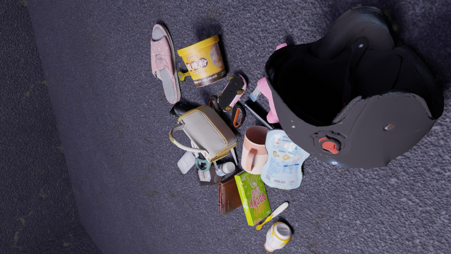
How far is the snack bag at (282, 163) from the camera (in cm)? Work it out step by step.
Opposite edges: (281, 129), (281, 189)
Physical span across the view ≈ 14.8 cm
Span in the image = 189 - 129 = 60 px
Focal length ≈ 320 px
Distance from the camera = focal length · physical span / span in the image = 320 · 14.8 / 60 = 78.9 cm
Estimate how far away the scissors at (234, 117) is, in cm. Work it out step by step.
Opposite edges: (213, 95), (240, 126)
Physical span across the view ≈ 12.6 cm
Span in the image = √((240 - 213)² + (126 - 95)²) = 41 px
Distance from the camera = focal length · physical span / span in the image = 320 · 12.6 / 41 = 98.3 cm
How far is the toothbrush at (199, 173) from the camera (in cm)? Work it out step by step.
Opposite edges: (191, 141), (202, 181)
Physical span across the view ≈ 15.2 cm
Span in the image = √((202 - 191)² + (181 - 141)²) = 41 px
Distance from the camera = focal length · physical span / span in the image = 320 · 15.2 / 41 = 118.6 cm
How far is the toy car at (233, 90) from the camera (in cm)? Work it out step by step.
Opposite edges: (242, 76), (221, 109)
Physical span across the view ≈ 11.0 cm
Span in the image = √((242 - 221)² + (109 - 76)²) = 39 px
Distance from the camera = focal length · physical span / span in the image = 320 · 11.0 / 39 = 90.3 cm
